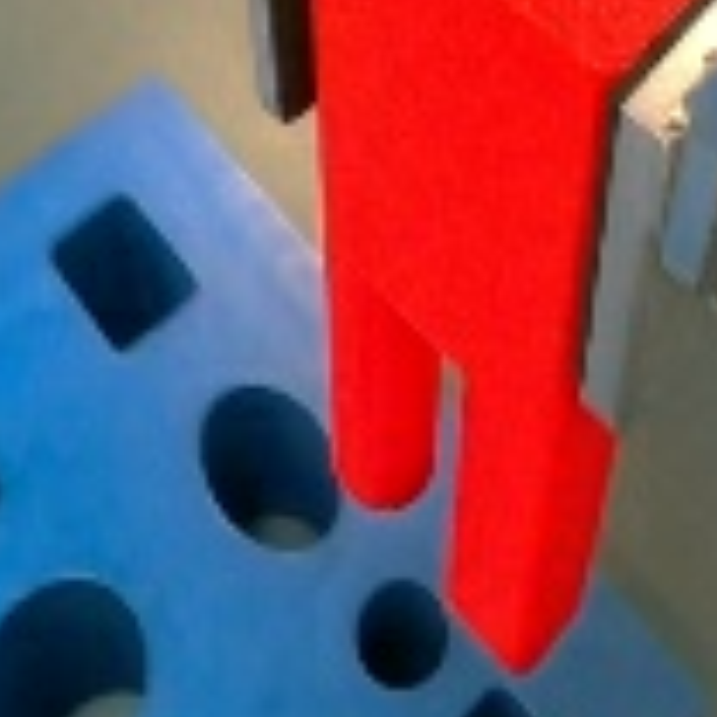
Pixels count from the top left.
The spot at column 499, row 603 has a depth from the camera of 7 in.
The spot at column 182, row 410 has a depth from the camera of 12 in.
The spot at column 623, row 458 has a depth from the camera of 13 in.
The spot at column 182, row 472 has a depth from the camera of 11 in.
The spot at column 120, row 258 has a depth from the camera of 14 in.
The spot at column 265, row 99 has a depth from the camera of 6 in.
